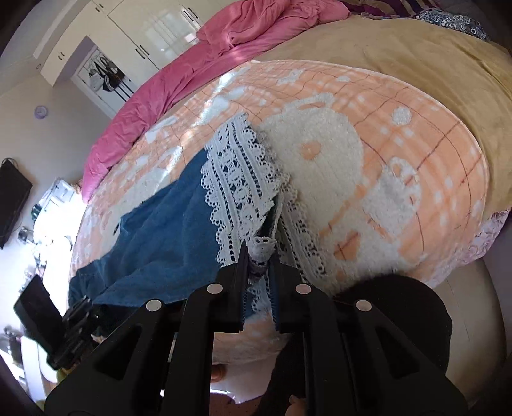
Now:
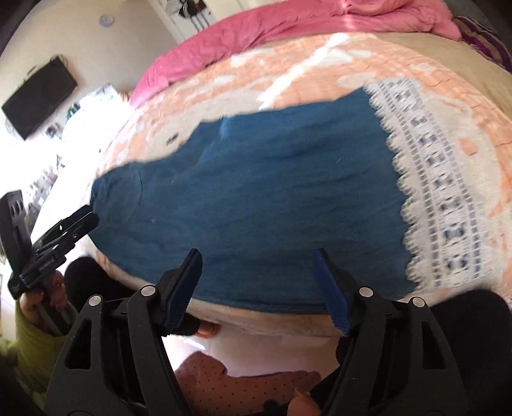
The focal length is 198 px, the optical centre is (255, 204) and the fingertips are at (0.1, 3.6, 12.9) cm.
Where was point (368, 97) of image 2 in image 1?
[206, 154]
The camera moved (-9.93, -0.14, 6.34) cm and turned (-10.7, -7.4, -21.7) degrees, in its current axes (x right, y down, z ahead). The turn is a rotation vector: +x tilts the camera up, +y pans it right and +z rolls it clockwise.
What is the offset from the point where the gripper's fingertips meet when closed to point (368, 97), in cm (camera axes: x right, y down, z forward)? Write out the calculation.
Same point in image 1: (206, 154)
Lens distortion: too large to triangulate
Depth ≈ 14.5 cm
Right of the camera ≈ 10.7 cm
Down from the camera ≈ -10.2 cm
Offset = (right, down, depth) - fingertips = (10.7, -10.2, 14.5) - (0.1, 3.6, 12.9) = (10.6, -13.8, 1.6) cm
Between the fingers? no
